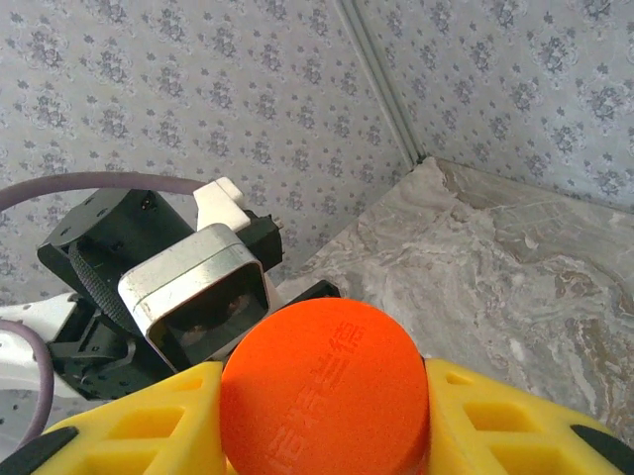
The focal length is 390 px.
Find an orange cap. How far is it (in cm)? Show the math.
Pixel: (324, 386)
Endpoints: (221, 386), (426, 386)
Size in the image = 426 - 221 = 205 px
Physical size ≈ 4.2 cm
Depth = focal length · physical size / size in the image = 390 · 4.2 / 205 = 8.0 cm
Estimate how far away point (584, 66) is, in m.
0.465
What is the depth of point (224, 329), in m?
0.139
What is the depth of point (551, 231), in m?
0.581
